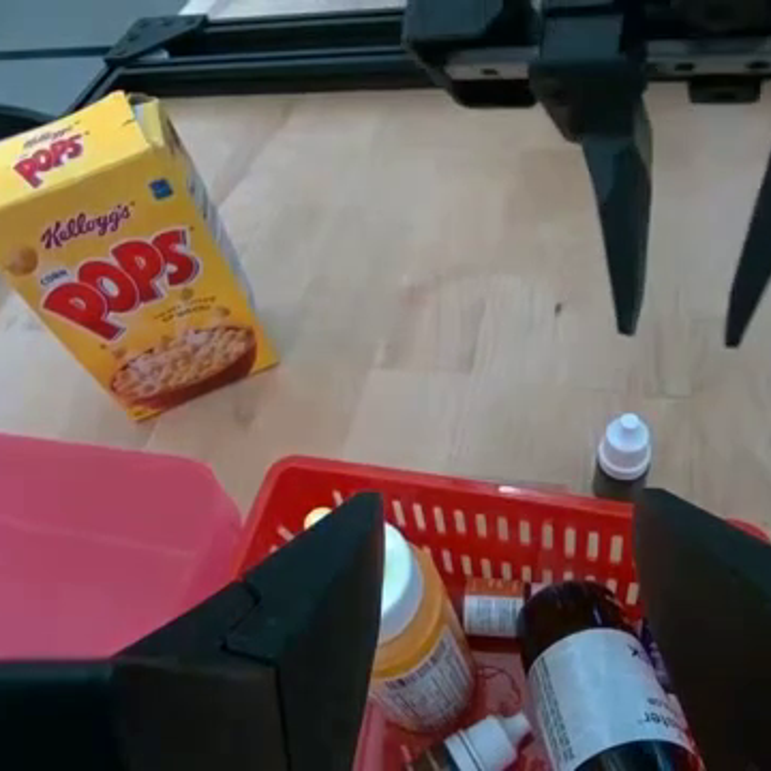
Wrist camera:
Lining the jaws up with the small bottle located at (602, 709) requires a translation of 1.2 inches to the right and 2.9 inches down.
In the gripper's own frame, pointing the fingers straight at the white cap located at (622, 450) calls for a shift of 1.9 inches to the right and 1.6 inches down.
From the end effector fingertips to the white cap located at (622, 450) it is 5.0 inches.
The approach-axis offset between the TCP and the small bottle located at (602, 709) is 1.4 inches.
